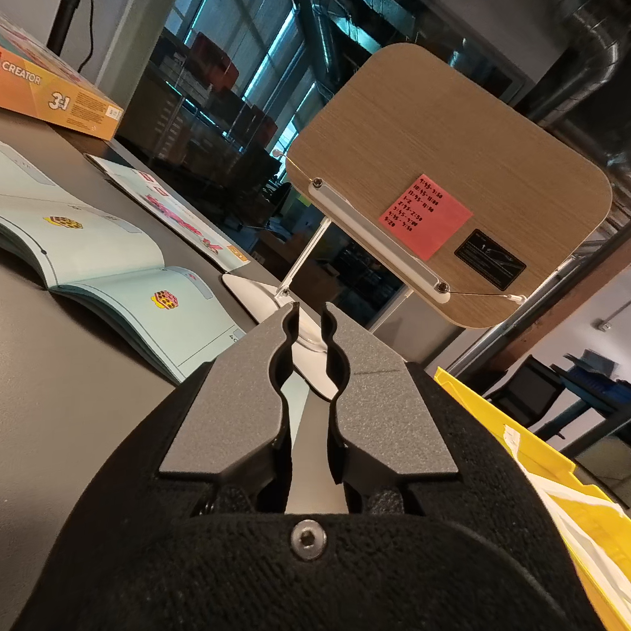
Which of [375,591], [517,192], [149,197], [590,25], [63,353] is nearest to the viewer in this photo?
[375,591]

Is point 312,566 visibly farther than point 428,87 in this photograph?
No

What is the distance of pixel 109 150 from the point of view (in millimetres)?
504

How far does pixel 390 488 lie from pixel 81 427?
14.8 centimetres

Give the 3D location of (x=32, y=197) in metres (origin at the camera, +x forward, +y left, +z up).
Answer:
(0.249, 0.234, 0.096)

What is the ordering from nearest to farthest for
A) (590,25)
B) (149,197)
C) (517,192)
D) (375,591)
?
(375,591)
(517,192)
(149,197)
(590,25)

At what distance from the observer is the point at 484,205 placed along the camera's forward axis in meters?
0.359

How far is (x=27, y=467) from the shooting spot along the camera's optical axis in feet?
0.367

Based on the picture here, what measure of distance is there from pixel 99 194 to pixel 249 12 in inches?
209.46

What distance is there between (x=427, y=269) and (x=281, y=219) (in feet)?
16.507

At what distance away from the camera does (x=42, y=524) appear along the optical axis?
0.102 meters

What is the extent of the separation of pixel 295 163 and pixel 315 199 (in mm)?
60

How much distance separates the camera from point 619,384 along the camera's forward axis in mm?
1733

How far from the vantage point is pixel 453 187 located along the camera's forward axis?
366mm

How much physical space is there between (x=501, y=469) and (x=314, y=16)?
5837 mm

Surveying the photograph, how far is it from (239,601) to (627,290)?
5754mm

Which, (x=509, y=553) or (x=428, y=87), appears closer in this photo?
(x=509, y=553)

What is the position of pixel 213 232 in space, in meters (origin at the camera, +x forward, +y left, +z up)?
(0.523, 0.177, 0.141)

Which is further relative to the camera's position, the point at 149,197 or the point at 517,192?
the point at 149,197

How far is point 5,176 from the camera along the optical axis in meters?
0.251

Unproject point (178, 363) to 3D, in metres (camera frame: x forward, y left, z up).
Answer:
(0.205, 0.095, -0.034)

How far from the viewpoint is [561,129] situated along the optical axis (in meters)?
2.769

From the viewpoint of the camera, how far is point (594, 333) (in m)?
4.186
